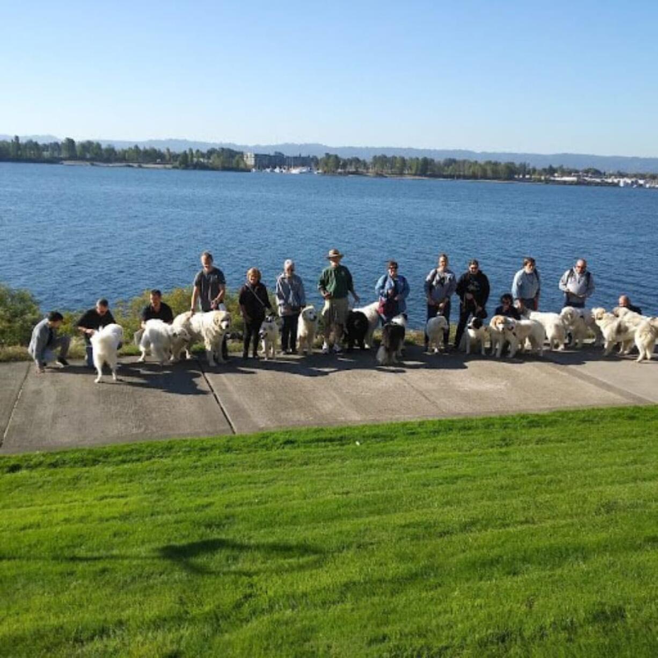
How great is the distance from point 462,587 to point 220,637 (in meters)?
1.96

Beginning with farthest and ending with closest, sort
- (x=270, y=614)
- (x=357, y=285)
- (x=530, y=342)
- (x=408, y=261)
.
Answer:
1. (x=408, y=261)
2. (x=357, y=285)
3. (x=530, y=342)
4. (x=270, y=614)

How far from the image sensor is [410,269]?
135 feet

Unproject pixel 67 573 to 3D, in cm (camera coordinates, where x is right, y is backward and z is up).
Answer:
(-219, -582, -205)

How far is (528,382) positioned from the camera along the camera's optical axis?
1285 centimetres

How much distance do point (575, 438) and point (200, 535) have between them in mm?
5729

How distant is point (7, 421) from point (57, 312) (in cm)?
304

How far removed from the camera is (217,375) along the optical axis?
1273cm

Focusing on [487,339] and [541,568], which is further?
[487,339]

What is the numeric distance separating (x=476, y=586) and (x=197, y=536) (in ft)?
8.31

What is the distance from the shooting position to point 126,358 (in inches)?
541

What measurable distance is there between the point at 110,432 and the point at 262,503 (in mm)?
3541

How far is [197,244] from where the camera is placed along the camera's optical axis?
1999 inches

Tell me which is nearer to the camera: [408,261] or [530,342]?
[530,342]

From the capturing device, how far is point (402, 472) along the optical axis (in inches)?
325

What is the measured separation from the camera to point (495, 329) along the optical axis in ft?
47.3

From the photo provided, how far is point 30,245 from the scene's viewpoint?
155ft

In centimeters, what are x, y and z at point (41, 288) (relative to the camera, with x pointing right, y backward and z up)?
(-1430, -3453, 201)

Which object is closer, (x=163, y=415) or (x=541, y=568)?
(x=541, y=568)

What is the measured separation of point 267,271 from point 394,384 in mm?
27668

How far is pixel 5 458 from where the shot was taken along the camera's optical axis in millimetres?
8648

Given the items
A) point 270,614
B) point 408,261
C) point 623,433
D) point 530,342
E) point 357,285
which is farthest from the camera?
point 408,261

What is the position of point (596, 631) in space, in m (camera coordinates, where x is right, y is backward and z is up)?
(1.96, -5.11, -2.22)
